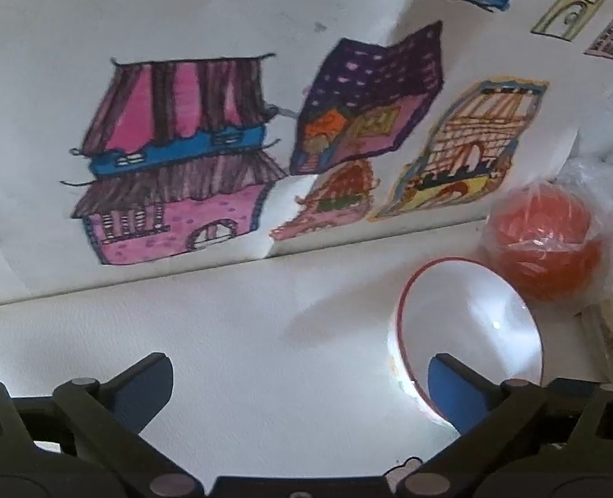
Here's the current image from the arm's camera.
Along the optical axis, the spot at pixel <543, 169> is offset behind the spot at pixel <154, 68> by 0.143m.
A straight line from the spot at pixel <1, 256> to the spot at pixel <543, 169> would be 0.296m long.
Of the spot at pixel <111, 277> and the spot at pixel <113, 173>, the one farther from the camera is the spot at pixel <111, 277>.
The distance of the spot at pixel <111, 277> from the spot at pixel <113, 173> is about 0.070m.
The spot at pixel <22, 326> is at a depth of 0.163m.
